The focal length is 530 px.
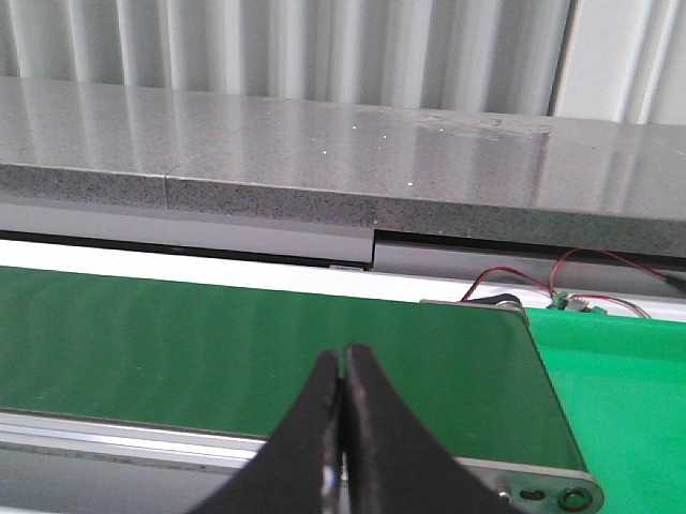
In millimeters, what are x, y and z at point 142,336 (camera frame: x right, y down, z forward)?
(-126, 59, 339)

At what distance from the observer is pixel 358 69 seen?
1.00 meters

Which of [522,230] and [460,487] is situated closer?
[460,487]

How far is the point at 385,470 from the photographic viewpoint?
69 millimetres

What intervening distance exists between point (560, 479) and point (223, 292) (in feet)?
0.82

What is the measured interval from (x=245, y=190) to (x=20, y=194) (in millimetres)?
250

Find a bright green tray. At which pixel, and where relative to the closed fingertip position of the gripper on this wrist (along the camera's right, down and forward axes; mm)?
(616, 391), offset (215, 83, 302)

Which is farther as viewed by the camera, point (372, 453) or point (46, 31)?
point (46, 31)

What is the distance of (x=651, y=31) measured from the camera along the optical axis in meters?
0.96

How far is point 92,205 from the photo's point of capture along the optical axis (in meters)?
0.60

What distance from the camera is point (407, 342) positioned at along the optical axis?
0.35 meters

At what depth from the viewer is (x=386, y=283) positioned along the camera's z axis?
1.874ft

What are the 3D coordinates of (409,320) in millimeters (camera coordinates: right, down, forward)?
(50, 54, 372)

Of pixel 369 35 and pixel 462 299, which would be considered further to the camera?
pixel 369 35

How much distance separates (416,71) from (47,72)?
2.502ft

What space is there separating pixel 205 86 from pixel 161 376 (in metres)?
0.88

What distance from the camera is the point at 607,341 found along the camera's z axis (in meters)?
0.46

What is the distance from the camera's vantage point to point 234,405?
286mm
